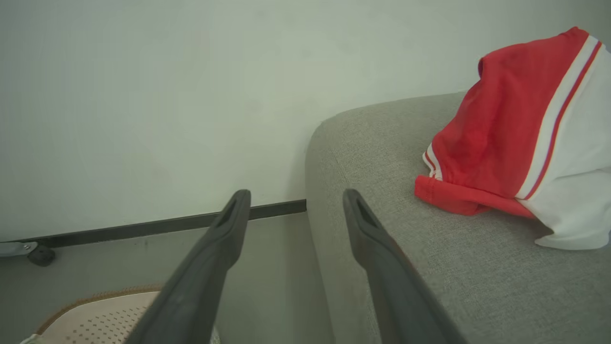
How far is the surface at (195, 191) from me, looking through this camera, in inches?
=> 24.2 inches
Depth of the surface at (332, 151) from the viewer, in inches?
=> 13.6 inches
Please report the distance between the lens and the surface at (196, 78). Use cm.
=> 44.8 centimetres
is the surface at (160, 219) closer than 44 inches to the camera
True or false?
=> true
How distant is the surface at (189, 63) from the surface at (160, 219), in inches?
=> 17.4 inches
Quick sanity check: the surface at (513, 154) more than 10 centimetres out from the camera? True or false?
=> true
